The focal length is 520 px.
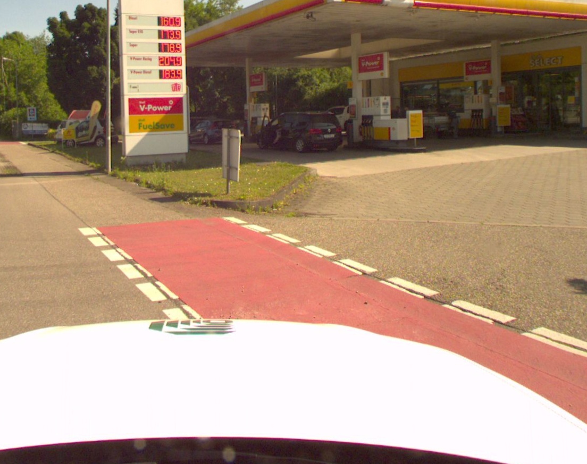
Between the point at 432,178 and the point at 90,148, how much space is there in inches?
678

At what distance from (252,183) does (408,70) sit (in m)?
23.6

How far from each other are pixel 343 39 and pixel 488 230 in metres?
17.0

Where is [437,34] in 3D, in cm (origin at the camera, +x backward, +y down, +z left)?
(-2316, -857, -616)

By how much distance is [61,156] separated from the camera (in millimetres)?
20916

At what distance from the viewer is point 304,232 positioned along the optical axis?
24.9ft

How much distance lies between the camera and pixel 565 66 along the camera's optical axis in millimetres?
25478

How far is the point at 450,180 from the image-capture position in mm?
13119

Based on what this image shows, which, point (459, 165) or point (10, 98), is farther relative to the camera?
point (10, 98)

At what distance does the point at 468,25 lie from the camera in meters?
21.1

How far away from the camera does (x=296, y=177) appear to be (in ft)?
42.6

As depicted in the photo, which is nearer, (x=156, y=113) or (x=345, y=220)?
(x=345, y=220)

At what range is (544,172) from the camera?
14377mm

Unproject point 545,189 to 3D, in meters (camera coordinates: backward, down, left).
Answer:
(-11.88, -0.98, -4.95)

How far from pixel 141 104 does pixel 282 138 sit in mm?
8029

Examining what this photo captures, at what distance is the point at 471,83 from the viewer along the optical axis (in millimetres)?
29579

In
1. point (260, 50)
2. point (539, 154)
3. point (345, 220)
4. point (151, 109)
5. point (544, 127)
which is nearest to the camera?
point (345, 220)

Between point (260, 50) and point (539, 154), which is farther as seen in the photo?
point (260, 50)

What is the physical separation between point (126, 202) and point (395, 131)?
13.4 m

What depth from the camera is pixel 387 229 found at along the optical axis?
8.10 meters

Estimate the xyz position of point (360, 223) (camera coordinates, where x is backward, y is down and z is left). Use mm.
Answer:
(-8565, -172, -953)

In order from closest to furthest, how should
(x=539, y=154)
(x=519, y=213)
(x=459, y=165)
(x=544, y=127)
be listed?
(x=519, y=213) → (x=459, y=165) → (x=539, y=154) → (x=544, y=127)

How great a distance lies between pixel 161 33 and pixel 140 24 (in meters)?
0.72
